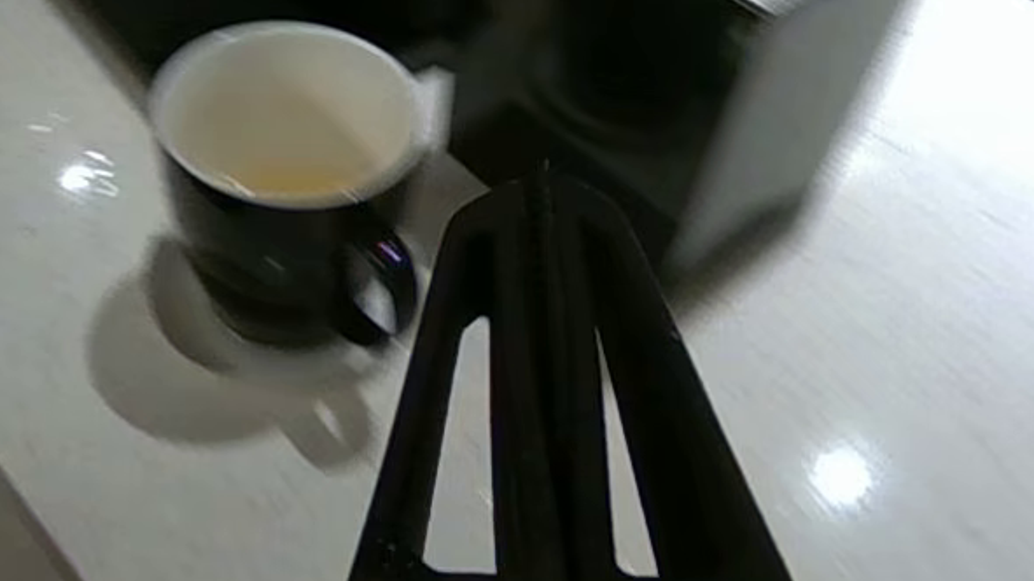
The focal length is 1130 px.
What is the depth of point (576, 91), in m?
0.43
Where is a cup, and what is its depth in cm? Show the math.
Pixel: (286, 112)
Opposite edges: (284, 21), (292, 346)
Size in pixels = √((292 − 284)² + (346 − 21)²) = 325 px
Physical size ≈ 11.9 cm
Depth = focal length × physical size ÷ size in pixels = 1130 × 11.9 ÷ 325 = 41.4 cm
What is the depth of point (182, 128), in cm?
39.4
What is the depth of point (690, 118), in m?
0.39
